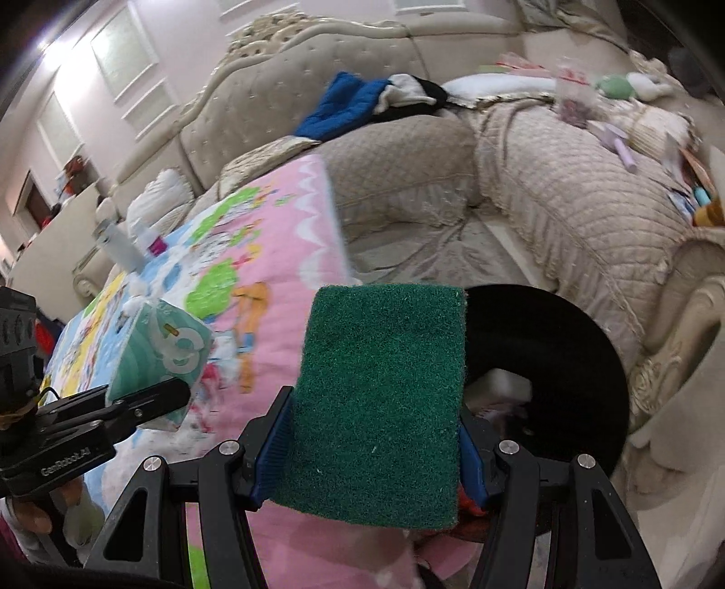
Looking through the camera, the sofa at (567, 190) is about 0.480 meters away.
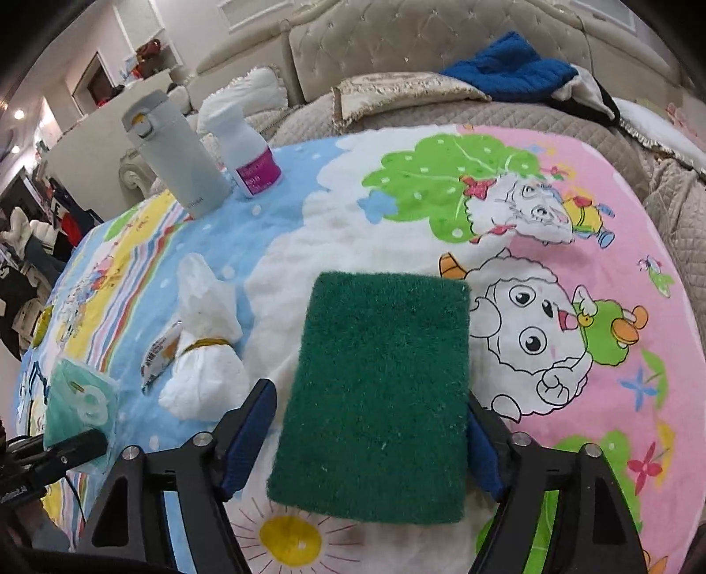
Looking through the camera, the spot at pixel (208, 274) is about 0.136 meters away.
